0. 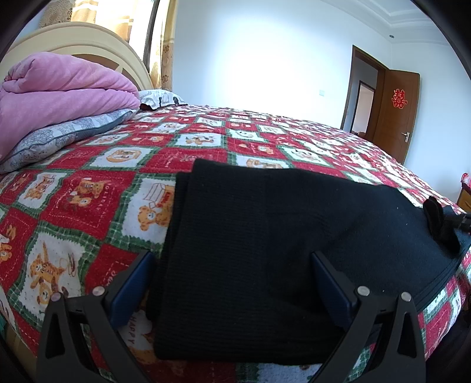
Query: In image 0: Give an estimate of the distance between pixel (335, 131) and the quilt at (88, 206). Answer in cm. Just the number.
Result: 146.7
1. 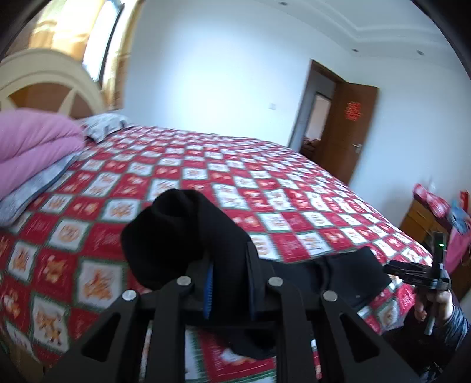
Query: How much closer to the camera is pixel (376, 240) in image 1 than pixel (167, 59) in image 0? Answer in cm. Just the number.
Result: 79.6
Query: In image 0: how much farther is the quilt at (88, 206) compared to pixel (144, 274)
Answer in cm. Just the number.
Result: 4.0
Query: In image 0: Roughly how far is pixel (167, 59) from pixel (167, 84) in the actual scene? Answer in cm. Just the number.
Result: 26.4
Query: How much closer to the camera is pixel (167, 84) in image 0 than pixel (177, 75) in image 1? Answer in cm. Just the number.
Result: 40.3
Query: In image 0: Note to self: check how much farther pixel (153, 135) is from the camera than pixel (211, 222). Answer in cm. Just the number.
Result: 21.0
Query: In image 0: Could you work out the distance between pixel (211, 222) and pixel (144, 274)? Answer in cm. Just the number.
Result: 4.9
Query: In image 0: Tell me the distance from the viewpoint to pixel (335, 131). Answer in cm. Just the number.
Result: 113.0
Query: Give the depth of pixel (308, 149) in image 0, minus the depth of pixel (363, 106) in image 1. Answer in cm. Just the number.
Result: -155.4
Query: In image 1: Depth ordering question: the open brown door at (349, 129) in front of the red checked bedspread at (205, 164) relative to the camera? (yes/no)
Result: No.
